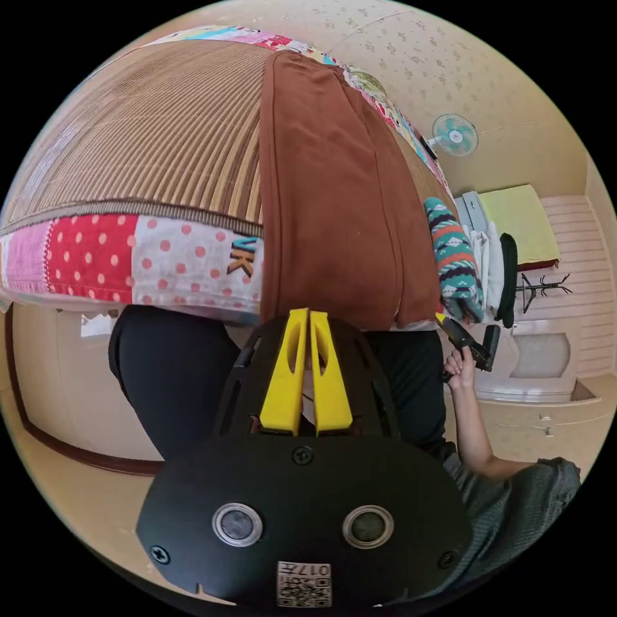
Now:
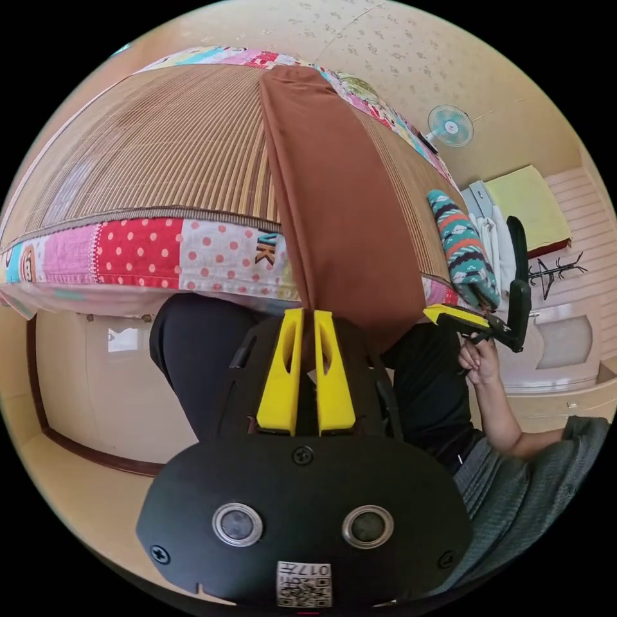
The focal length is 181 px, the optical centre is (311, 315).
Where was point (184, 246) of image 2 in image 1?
[137, 251]
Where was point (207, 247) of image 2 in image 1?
[165, 253]
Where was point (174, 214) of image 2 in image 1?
[128, 209]
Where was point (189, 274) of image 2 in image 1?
[144, 286]
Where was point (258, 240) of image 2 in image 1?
[233, 245]
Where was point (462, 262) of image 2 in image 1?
[453, 276]
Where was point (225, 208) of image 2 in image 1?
[193, 202]
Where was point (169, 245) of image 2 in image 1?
[119, 249]
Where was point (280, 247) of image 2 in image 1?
[260, 255]
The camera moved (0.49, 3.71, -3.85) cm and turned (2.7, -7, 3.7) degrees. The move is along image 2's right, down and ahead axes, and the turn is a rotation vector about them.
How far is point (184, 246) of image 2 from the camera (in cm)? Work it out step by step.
In image 1: (137, 251)
Lens distortion: too large to triangulate
Estimated depth ≈ 16.6 cm
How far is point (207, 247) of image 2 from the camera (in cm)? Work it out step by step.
In image 1: (165, 253)
Lens distortion: too large to triangulate
Estimated depth ≈ 17.9 cm
